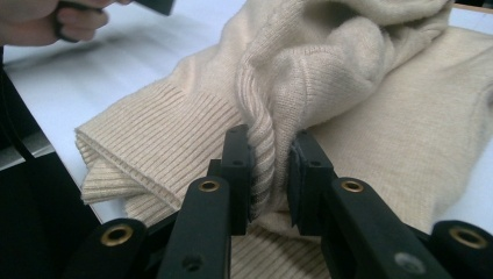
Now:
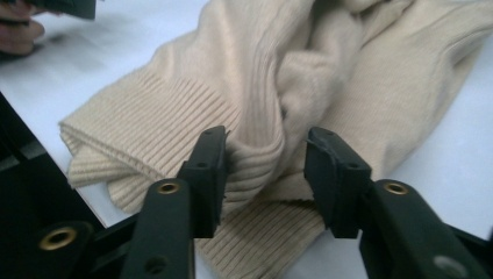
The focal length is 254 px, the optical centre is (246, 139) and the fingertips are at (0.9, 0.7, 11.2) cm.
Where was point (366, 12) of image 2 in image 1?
[395, 35]
